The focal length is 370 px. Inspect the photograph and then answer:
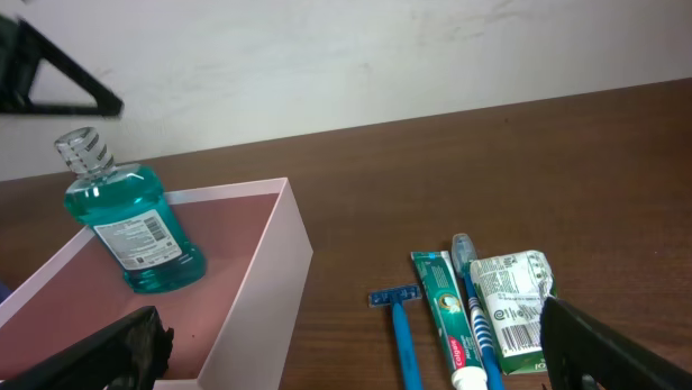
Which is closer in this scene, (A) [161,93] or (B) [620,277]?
(B) [620,277]

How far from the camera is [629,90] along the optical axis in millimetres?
535

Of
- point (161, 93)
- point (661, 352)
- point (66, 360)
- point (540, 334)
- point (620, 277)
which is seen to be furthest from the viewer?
point (161, 93)

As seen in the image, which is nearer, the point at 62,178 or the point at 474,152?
the point at 474,152

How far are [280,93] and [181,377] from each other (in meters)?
0.453

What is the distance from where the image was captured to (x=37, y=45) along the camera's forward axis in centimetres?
25.0

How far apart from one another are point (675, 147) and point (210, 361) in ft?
1.647

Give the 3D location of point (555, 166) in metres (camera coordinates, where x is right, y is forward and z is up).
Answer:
(0.239, 0.419, 0.032)

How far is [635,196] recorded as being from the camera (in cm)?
35.4

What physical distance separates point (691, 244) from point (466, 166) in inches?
8.57

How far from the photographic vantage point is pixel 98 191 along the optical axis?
11.29 inches

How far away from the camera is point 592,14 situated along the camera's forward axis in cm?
49.8

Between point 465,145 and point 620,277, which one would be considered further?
point 465,145

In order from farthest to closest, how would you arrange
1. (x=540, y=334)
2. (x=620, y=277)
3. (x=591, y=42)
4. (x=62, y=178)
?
(x=62, y=178), (x=591, y=42), (x=620, y=277), (x=540, y=334)

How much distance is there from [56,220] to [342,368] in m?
0.556

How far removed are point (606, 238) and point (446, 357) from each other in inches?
7.42

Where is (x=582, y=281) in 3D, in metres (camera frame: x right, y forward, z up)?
(0.184, 0.286, -0.067)

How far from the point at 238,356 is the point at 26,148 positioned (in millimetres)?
817

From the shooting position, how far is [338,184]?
484mm

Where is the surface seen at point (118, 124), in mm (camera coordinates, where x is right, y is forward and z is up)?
(-434, 679, 135)

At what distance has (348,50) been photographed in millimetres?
559

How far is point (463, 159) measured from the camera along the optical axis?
0.475 m

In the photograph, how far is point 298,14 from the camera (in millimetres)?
537
